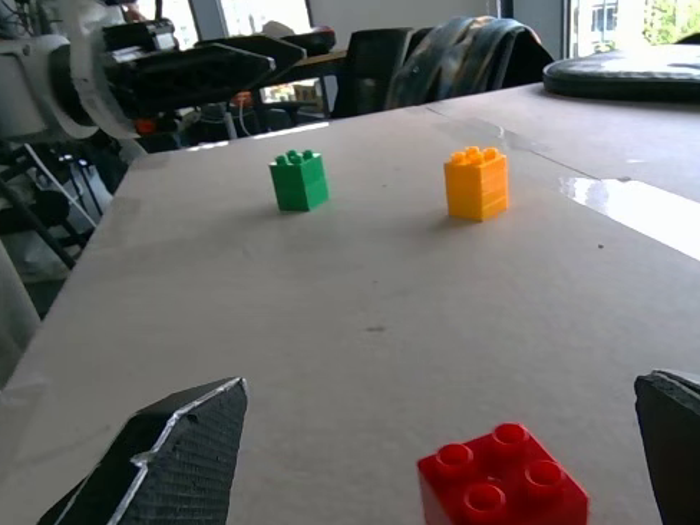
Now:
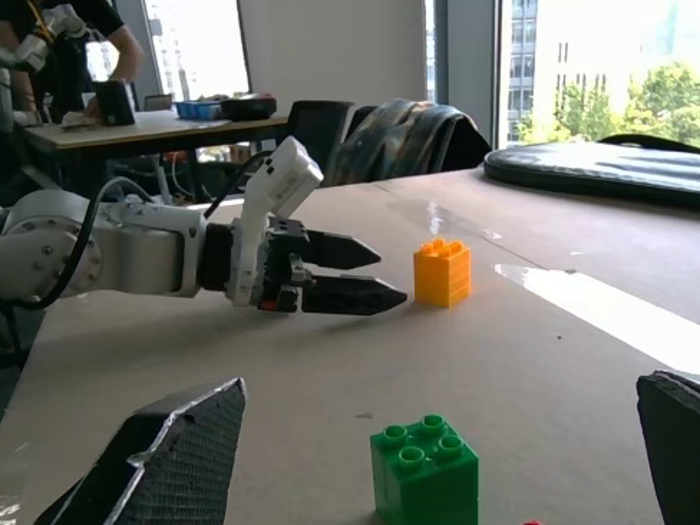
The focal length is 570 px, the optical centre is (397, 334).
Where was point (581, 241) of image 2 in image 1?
[642, 149]
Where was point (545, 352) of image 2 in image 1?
[582, 261]
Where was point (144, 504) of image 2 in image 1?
on the gripper
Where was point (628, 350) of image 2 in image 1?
[679, 257]
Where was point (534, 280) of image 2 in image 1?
[581, 190]
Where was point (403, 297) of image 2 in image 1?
[437, 213]
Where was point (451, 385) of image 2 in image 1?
[472, 297]
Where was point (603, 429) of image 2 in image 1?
[635, 339]
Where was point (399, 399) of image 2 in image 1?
[414, 312]
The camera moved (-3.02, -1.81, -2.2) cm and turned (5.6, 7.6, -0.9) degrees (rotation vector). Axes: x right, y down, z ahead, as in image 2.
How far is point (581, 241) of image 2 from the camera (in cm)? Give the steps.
Same point in image 1: (642, 149)
Lens distortion: small
Without the rotation = (642, 149) rotated by (-5.6, -7.6, 0.9) degrees = (554, 219)
Parallax in x = 554 − 581 = -27 px
Pixels from centre = 554 − 397 = 157 px
Depth = (focal length × move right − pixels from centre × move ahead) / parallax = (570 × (-3.02) − 157 × (-2.2)) / (-27) = (-1721.4 − (-345.4)) / (-27) = -1376 / (-27) = 51.0 cm
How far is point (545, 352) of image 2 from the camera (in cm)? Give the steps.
Same point in image 1: (582, 261)
Lens distortion: small
Without the rotation = (582, 261) rotated by (-5.6, -7.6, 0.9) degrees = (501, 321)
Parallax in x = 501 − 545 = -44 px
Pixels from centre = 501 − 397 = 104 px
Depth = (focal length × move right − pixels from centre × move ahead) / parallax = (570 × (-3.02) − 104 × (-2.2)) / (-44) = (-1721.4 − (-228.8)) / (-44) = -1492.6 / (-44) = 33.9 cm
